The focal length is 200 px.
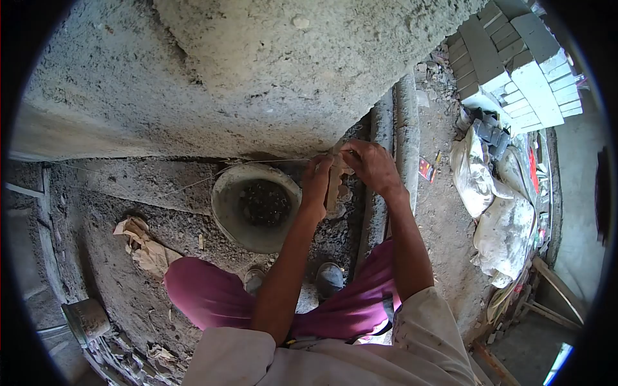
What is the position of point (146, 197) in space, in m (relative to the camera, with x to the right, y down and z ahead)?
(-0.674, 0.004, 0.613)

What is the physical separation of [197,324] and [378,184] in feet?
1.441

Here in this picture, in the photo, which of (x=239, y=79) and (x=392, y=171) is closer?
(x=239, y=79)

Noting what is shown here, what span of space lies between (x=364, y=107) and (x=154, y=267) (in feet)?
3.218

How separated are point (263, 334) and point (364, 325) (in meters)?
0.264

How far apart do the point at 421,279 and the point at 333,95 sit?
0.338 m

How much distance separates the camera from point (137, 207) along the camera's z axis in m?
0.651

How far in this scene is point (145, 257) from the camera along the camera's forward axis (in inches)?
25.16

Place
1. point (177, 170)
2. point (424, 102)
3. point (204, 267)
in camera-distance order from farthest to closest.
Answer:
point (424, 102), point (177, 170), point (204, 267)

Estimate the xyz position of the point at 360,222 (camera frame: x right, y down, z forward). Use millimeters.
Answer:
(191, 94, 710)

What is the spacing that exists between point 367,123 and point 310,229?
0.546 meters

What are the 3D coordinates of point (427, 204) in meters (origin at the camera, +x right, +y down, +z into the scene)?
(0.546, 0.036, 0.794)

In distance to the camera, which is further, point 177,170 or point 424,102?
point 424,102

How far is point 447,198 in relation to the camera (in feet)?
2.682

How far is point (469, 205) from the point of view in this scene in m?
0.768

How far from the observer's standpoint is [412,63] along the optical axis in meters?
0.113

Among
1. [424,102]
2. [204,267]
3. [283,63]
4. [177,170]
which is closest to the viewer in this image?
[283,63]

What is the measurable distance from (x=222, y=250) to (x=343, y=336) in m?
0.517

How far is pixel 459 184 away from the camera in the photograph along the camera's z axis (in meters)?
0.756

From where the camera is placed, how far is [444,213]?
81.4 centimetres

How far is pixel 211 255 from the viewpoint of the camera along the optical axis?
67.4cm

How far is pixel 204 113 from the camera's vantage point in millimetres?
247
